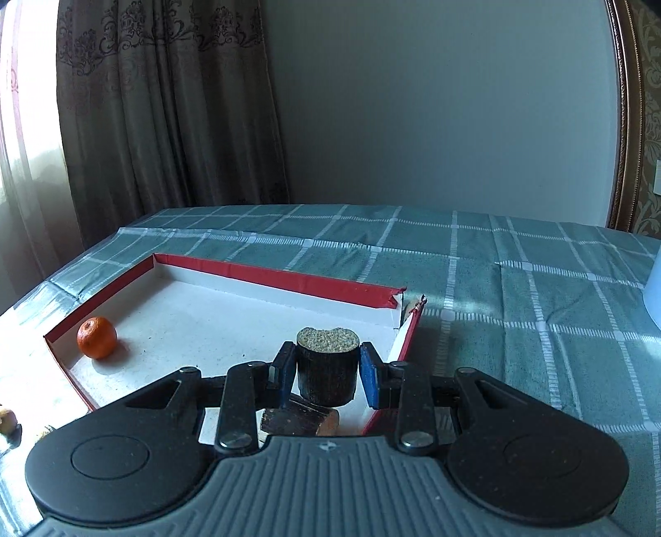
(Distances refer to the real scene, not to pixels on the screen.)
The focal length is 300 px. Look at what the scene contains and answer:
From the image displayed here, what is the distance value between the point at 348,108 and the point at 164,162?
64.9 centimetres

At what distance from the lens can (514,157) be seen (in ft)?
2.42

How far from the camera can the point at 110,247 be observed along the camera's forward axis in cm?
50.8

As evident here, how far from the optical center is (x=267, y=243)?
1.363ft

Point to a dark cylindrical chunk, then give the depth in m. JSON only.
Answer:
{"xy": [326, 367], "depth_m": 0.125}

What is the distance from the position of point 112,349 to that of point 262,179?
3.602 ft

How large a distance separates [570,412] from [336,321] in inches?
7.82

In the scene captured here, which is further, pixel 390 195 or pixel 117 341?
pixel 390 195

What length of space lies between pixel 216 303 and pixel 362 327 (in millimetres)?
150

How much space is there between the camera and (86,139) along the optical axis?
2.143 ft

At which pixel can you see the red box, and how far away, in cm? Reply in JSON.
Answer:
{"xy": [264, 274], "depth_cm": 28.6}

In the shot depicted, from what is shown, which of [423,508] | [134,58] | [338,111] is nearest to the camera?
[423,508]

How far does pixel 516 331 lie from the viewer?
0.22m

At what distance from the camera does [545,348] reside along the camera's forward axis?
19.4cm

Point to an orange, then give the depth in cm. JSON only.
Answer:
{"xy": [96, 337], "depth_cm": 22.5}

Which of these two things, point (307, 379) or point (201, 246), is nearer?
point (307, 379)

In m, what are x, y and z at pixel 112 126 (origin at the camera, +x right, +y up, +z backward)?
(-0.650, 0.450, -0.691)

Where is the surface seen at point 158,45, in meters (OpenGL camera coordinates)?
(-0.535, 0.732, -0.671)

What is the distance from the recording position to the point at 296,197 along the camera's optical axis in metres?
1.32

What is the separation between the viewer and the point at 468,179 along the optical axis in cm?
86.6
